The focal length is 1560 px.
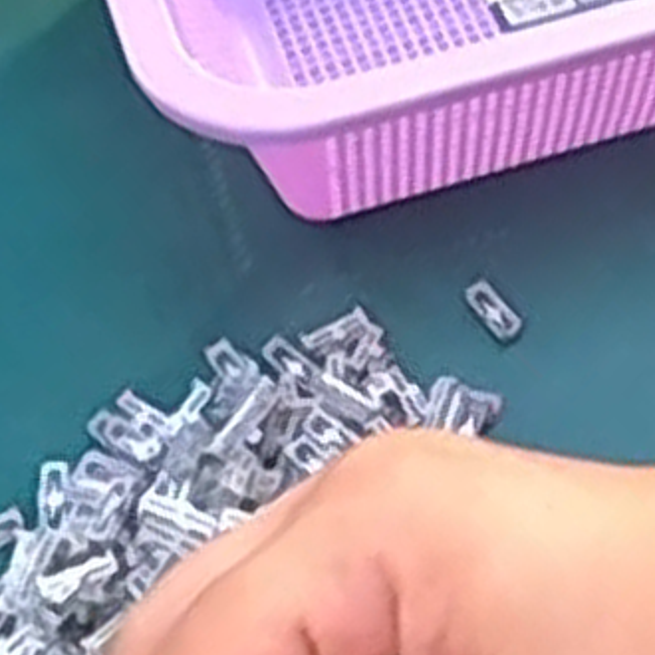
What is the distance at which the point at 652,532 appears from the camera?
0.228 meters

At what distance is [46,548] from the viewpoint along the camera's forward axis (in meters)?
0.326

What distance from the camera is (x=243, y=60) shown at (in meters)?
0.426

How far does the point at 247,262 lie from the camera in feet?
1.297

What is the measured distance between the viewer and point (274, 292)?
38.6cm

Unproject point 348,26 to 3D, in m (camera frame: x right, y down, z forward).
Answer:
(0.006, -0.085, 0.441)

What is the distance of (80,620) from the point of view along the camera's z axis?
1.047ft

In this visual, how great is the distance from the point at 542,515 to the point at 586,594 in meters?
0.013

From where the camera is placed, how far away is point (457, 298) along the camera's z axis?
1.241 ft

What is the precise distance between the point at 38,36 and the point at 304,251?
11.4cm

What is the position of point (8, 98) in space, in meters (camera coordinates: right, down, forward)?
(-0.087, -0.063, 0.436)

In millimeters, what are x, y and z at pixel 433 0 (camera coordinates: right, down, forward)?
(30, -93, 440)

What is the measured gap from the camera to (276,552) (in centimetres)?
23.1

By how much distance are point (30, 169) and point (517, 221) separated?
0.131 meters

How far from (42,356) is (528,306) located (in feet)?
0.386

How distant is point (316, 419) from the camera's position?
13.50 inches

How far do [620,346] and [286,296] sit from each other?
0.082m
